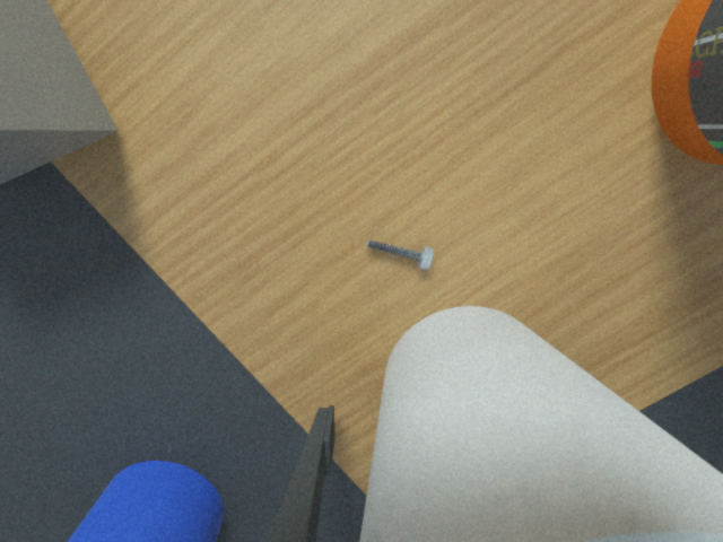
1. At what distance from the camera does the cup seen at (522,447) appear?
~0.068 m.
2. Camera distance of point (129,352)?
~0.154 m.
3. Estimate the camera's range to the bolt seen at (404,252).
~0.135 m.
4. Could you estimate how far point (610,237) is from the camera?
~0.138 m.
5. between point (131,347) and point (656,52) which is further from camera
Point (131,347).
6. Could you estimate how far point (515,81) is from the camera?
~0.123 m.
7. From the camera, how far is point (665,357)?
~0.151 m.
8. How far are the bolt seen at (404,252) and point (279,333) from each other?
~0.054 m.
